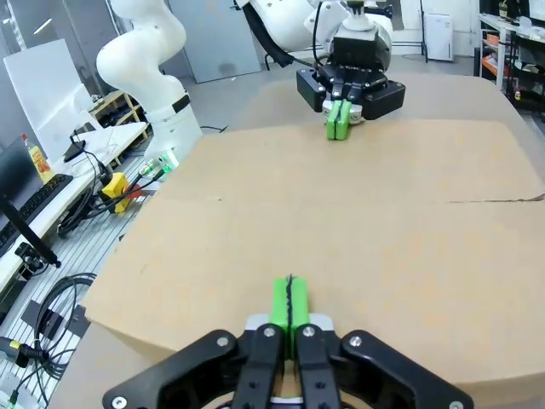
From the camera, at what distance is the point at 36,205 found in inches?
29.52

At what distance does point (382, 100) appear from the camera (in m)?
0.29

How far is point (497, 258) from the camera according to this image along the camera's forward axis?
0.14 metres

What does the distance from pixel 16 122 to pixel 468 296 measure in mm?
2800

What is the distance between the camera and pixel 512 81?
70.53 inches

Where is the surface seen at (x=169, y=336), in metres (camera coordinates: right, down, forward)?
(-0.058, 0.069, 0.155)

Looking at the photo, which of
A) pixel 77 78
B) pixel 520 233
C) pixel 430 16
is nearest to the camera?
pixel 520 233

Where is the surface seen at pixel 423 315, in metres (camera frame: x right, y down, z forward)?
(0.074, 0.050, 0.131)

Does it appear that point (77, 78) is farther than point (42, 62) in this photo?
Yes

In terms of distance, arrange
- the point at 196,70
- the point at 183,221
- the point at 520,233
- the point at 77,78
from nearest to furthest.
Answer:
the point at 520,233 < the point at 183,221 < the point at 77,78 < the point at 196,70

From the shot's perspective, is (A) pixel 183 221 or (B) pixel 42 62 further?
(B) pixel 42 62

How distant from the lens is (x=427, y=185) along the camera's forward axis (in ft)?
0.65

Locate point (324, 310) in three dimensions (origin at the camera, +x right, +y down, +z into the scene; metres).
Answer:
(0.026, 0.049, 0.148)

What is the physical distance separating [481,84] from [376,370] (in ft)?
2.37

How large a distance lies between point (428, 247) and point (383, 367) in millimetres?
98

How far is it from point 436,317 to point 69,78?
135.3 centimetres

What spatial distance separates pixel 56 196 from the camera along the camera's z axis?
779 millimetres

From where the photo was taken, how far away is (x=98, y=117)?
2.44 m

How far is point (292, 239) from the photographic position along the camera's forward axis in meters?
0.19

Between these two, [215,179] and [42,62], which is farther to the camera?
[42,62]

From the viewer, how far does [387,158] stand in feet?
0.75

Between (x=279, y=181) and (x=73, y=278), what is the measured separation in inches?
22.04

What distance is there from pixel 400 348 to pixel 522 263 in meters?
0.09
